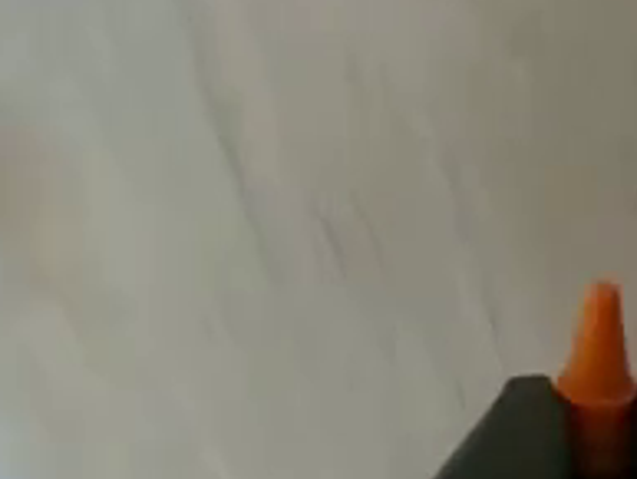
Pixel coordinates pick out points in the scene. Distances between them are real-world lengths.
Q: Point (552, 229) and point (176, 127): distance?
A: Just about 47 mm.
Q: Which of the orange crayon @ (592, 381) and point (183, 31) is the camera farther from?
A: My answer is point (183, 31).
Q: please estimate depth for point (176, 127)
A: 133 mm.
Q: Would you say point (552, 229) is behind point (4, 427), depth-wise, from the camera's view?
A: no
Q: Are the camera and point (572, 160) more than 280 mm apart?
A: no
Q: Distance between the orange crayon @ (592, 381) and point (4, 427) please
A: I'd say 88 mm.
